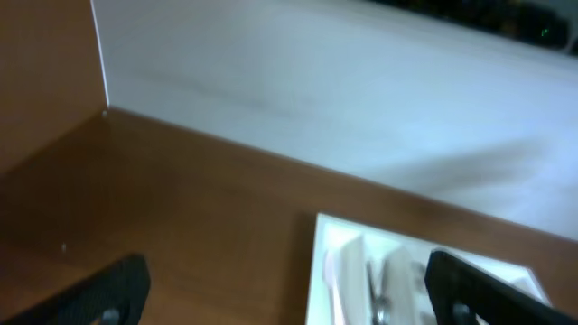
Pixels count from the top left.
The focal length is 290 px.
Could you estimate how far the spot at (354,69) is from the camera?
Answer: approximately 62.0 cm
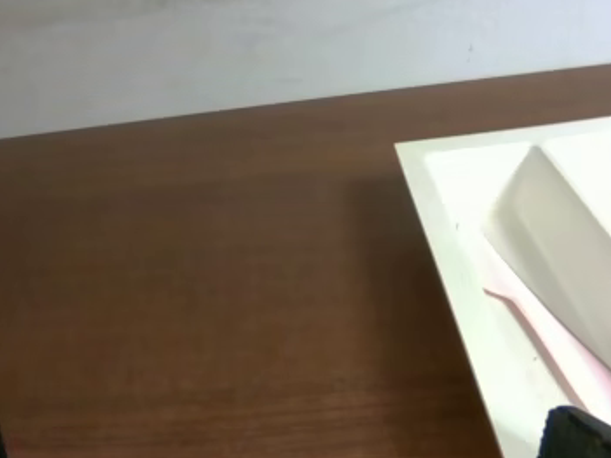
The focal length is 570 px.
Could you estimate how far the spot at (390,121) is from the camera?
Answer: approximately 54.5 cm
